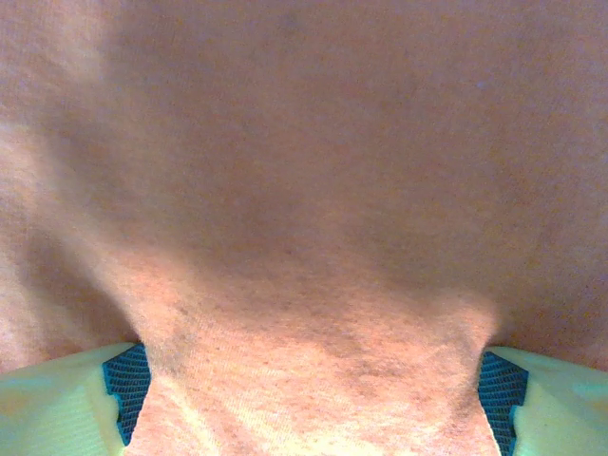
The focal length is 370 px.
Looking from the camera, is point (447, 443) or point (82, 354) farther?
point (447, 443)

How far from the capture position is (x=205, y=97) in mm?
80

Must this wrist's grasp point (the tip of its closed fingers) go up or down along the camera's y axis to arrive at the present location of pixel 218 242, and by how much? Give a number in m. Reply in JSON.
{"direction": "up", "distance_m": 0.031}

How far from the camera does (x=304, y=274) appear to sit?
0.091 metres

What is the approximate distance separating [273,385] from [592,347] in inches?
3.25

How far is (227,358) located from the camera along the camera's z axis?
102 millimetres

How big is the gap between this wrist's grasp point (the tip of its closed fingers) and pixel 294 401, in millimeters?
19

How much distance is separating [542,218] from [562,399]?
3.8cm

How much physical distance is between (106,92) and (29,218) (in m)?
0.040

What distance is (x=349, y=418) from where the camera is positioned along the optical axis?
0.104 meters

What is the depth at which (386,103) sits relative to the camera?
7.7 cm

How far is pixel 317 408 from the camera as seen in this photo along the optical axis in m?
0.104

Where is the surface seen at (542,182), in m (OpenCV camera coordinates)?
(0.052, -0.010, 0.079)

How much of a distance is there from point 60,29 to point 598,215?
12.3 centimetres

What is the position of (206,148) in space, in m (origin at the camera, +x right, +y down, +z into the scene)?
(-0.022, -0.018, 0.084)

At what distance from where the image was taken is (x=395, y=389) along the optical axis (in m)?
0.099

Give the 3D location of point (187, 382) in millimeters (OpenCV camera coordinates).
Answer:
(-33, 45, 106)

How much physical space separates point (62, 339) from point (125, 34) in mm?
84

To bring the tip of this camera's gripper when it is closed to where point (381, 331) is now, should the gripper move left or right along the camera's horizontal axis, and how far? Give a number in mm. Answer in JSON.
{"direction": "right", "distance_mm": 19}

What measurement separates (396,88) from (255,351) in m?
0.074

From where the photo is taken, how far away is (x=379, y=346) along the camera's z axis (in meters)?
0.096

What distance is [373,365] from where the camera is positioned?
98 millimetres

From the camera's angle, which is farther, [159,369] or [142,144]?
[159,369]

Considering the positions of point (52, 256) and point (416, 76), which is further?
point (52, 256)

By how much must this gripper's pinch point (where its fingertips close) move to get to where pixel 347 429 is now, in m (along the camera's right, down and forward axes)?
(0.011, 0.024, 0.013)
